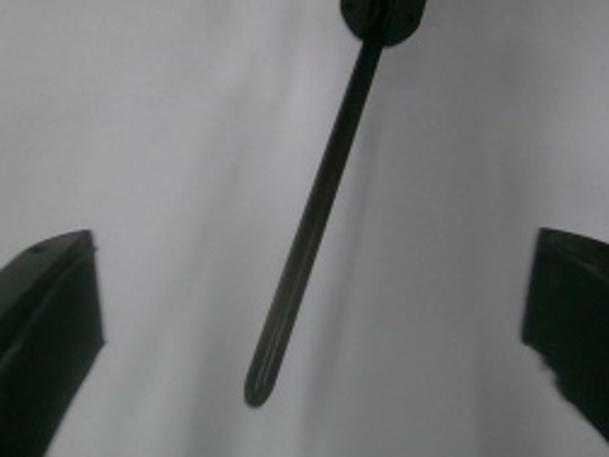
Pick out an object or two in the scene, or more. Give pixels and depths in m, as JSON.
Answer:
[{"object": "stick", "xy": [315, 223], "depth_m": 0.121}]

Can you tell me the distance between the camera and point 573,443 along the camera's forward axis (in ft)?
0.564

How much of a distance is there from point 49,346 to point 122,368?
0.322ft

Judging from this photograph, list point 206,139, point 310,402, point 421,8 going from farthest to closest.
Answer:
1. point 206,139
2. point 310,402
3. point 421,8

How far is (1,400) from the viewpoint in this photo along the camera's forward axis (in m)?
0.058

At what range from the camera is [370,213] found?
0.608 ft

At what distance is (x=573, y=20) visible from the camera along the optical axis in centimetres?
21.8

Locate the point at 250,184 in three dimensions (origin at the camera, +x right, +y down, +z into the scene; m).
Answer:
(-0.019, -0.015, 0.183)

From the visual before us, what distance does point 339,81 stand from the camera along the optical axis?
19.9 cm

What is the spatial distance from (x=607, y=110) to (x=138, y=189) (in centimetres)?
17.7

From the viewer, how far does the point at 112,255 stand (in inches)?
6.71

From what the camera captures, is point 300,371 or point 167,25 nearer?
point 300,371

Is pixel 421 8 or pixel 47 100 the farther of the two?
pixel 47 100

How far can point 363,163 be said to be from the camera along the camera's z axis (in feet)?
0.625

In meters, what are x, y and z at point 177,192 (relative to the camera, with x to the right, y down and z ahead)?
(-0.044, -0.013, 0.179)

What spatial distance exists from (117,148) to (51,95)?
0.108 feet

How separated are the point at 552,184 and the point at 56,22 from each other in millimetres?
194

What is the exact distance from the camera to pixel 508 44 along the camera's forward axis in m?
0.212
